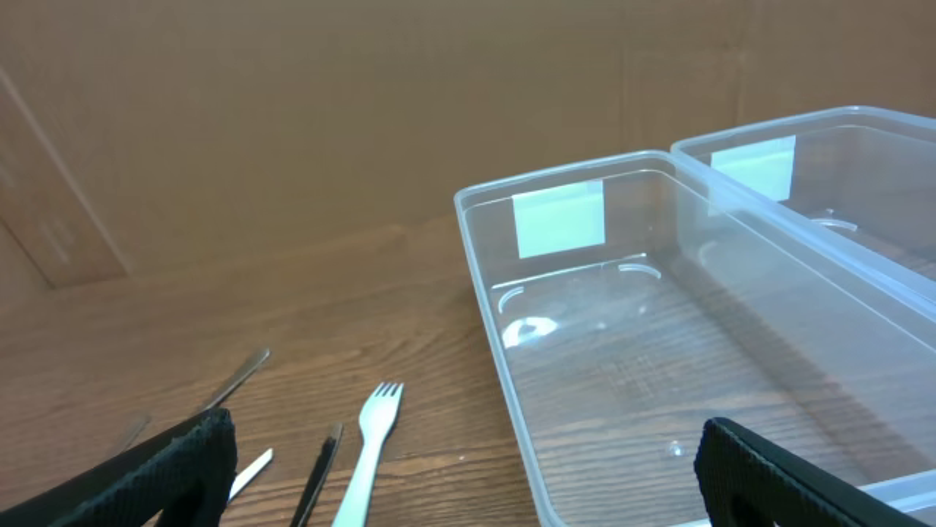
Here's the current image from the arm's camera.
[request] how should the end effector move to reach the white plastic fork @ <366, 447>, relative to itself
[reply] 6.6 cm to the left; 16.8 cm down; 15.2 cm forward.
[request] Looking at this frame, should the TCP go left to align with the black utensil @ <319, 476>?
[reply] Yes.
[request] How much farther forward along the approach axis is the black utensil @ <319, 476> than the fingertips?
[reply] 13.5 cm.
